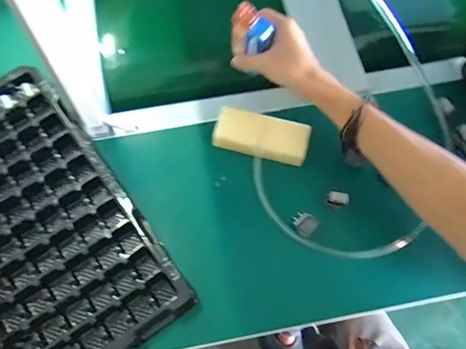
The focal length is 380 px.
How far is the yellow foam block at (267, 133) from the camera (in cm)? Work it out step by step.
Edges: (215, 124), (308, 147)
Actual span ≈ 12.7 cm
Apparent span = sqrt((308 - 215)^2 + (147 - 124)^2) = 96 px
Distance from the camera = focal length * actual span / apparent span = 380 * 12.7 / 96 = 50.3 cm
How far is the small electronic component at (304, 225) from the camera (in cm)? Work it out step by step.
Edges: (297, 215), (314, 232)
Actual span ≈ 3.1 cm
Apparent span = sqrt((314 - 297)^2 + (232 - 215)^2) = 24 px
Distance from the camera = focal length * actual span / apparent span = 380 * 3.1 / 24 = 49.1 cm
